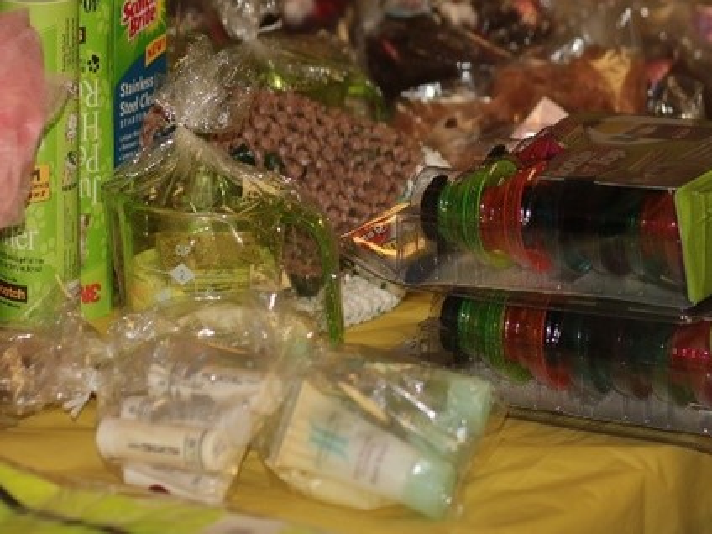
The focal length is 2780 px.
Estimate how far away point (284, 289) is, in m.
1.705
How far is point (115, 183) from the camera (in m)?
1.736
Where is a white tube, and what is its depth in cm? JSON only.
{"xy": [360, 454], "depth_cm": 155.9}
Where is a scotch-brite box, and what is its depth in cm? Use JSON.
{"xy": [113, 86], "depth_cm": 177.6}
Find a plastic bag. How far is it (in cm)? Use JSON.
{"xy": [210, 204], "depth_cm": 171.5}
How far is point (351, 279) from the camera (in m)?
1.839
